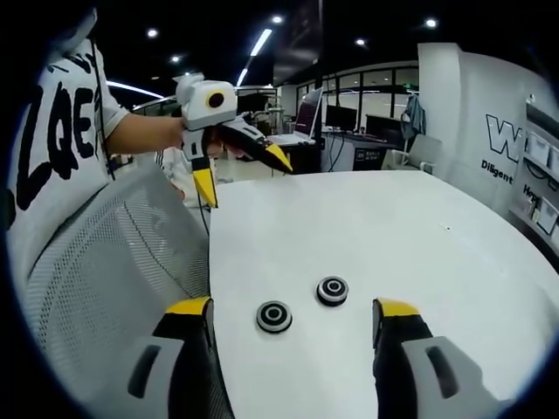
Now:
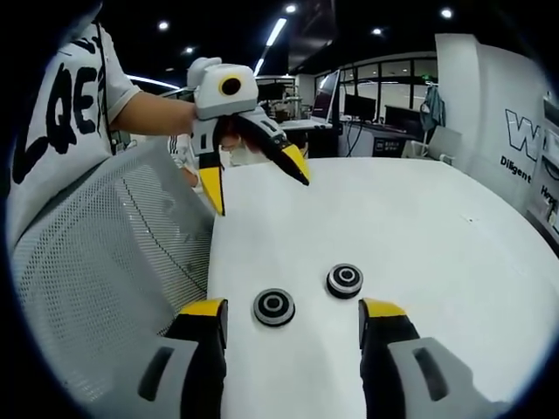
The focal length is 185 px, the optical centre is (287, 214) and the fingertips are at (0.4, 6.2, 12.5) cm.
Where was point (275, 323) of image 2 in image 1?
[276, 330]
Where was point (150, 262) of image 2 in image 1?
[156, 283]
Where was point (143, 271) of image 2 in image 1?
[150, 293]
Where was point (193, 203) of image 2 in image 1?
[190, 226]
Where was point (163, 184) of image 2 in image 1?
[161, 208]
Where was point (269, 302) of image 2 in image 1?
[270, 312]
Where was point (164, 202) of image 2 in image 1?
[163, 226]
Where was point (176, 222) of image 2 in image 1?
[176, 244]
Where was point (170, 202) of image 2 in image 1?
[169, 225]
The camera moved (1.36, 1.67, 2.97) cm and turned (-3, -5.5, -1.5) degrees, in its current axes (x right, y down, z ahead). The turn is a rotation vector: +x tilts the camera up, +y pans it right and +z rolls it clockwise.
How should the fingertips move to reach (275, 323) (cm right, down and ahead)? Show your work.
In image 1: (276, 330)
Lens distortion: noticeable, but triangulation still works here
With the camera's turn undone = (276, 330) rotated by (3, 5.5, 1.5) degrees = (291, 317)
Parallax in x = 291 - 275 = 16 px
Pixels from centre = 291 - 287 = 4 px
Depth = (focal length * move right - pixels from centre * move ahead) / parallax = (185 * 1.36 - 4 * 2.97) / 16 = (251.6 - 11.88) / 16 = 239.72 / 16 = 15.0 cm
Right of the camera ≈ -1.1 cm
Down from the camera ≈ 10.1 cm
From the fingertips = (right, down, depth) - fingertips = (-1.1, 10.1, 15.0) - (0.4, 6.2, 12.5) = (-1.5, 3.9, 2.5) cm
Would closing now pinch that exact spot? no
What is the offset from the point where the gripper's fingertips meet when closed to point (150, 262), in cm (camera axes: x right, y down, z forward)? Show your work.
In image 1: (156, 283)
Lens distortion: noticeable, but triangulation still works here
With the camera's turn undone = (156, 283) rotated by (3, 5.5, 1.5) degrees = (181, 266)
Parallax in x = 181 - 150 = 31 px
Pixels from centre = 181 - 287 = -106 px
Depth = (focal length * move right - pixels from centre * move ahead) / parallax = (185 * 1.36 - (-106) * 2.97) / 31 = (251.6 - (-314.82)) / 31 = 566.42 / 31 = 18.3 cm
Right of the camera ≈ -17.4 cm
Down from the camera ≈ 6.1 cm
From the fingertips = (right, down, depth) - fingertips = (-17.4, 6.1, 18.3) - (0.4, 6.2, 12.5) = (-17.8, -0.1, 5.8) cm
Would closing now pinch that exact spot? no
